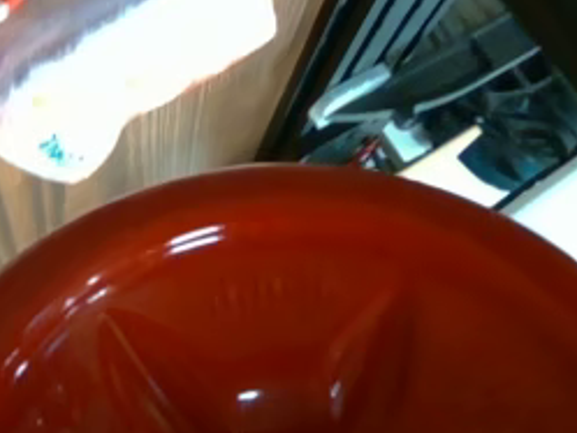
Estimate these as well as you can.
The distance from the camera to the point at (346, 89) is 0.314 m.
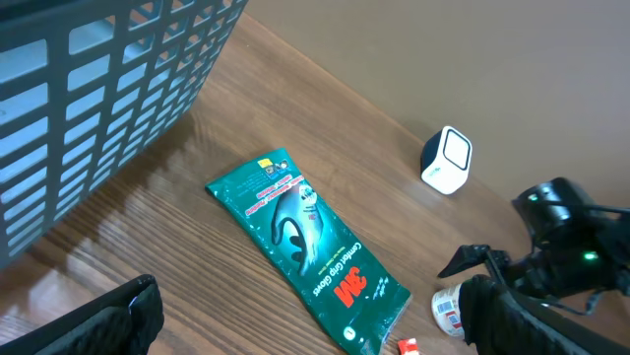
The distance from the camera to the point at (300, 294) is 0.380 m.
